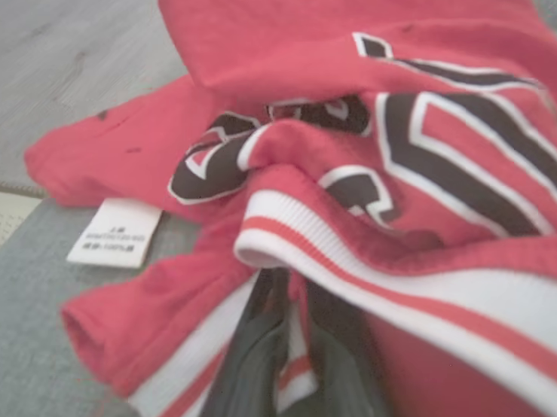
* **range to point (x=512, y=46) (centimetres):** 10.5
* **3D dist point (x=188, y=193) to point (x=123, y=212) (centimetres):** 4.4
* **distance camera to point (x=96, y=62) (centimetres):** 84.8
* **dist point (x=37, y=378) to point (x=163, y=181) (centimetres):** 7.7
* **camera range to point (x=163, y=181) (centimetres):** 14.5
